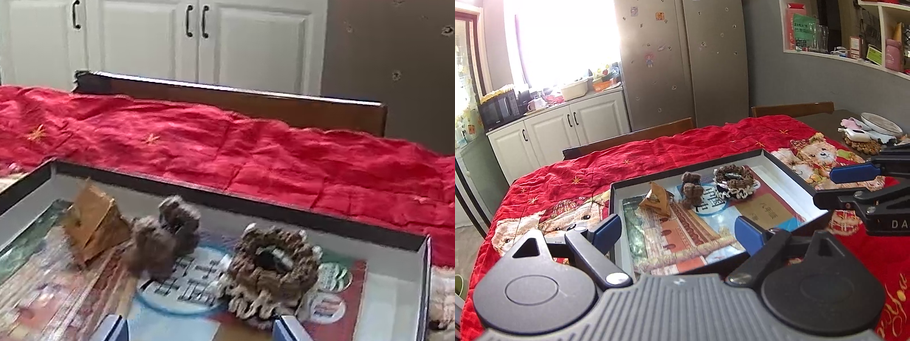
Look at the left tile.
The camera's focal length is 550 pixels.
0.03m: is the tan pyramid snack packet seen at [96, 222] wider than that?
Yes.
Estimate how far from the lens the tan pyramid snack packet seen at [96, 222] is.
The tan pyramid snack packet seen at [96, 222] sits about 392mm away.
